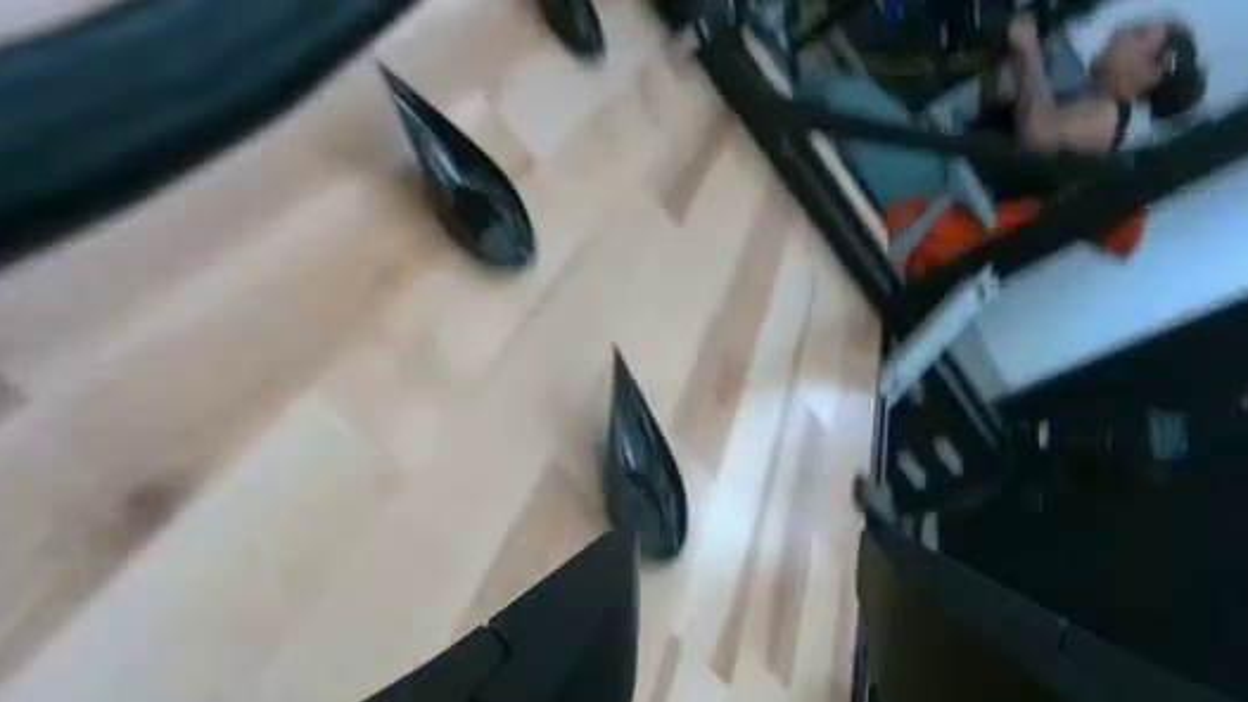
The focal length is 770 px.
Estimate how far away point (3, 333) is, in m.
0.199
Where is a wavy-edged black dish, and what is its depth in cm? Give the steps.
Location: (644, 496)
Endpoints: (615, 349), (657, 561)
Size in the image = √((657 − 615)² + (561 − 349)²) = 216 px
Actual size ≈ 9.8 cm
Distance from the camera = focal length × actual size ÷ size in the image = 770 × 9.8 ÷ 216 = 34.9 cm
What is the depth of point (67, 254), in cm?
21.7
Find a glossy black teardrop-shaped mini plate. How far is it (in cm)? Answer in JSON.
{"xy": [470, 190], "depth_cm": 33.7}
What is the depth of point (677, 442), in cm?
40.8
